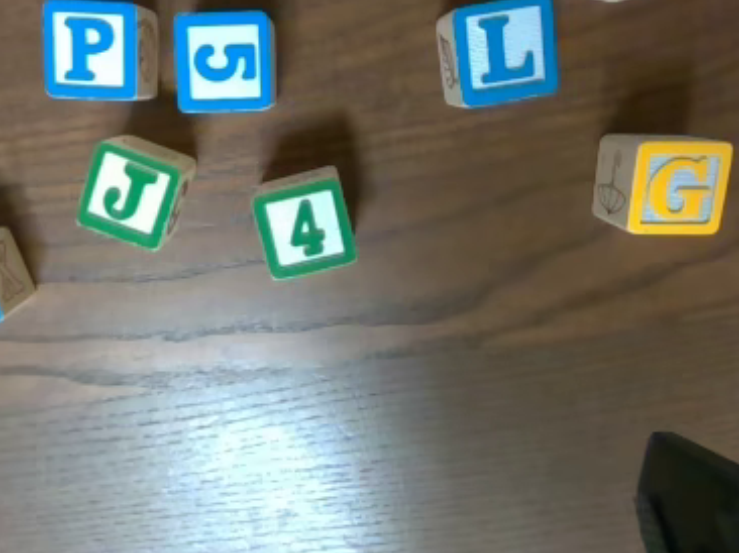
The real-world width of the green-edged cube at (140, 172) is close to 1.3 inches.
In this image, the depth of the green-edged cube at (140, 172) is roughly 8.6 inches.
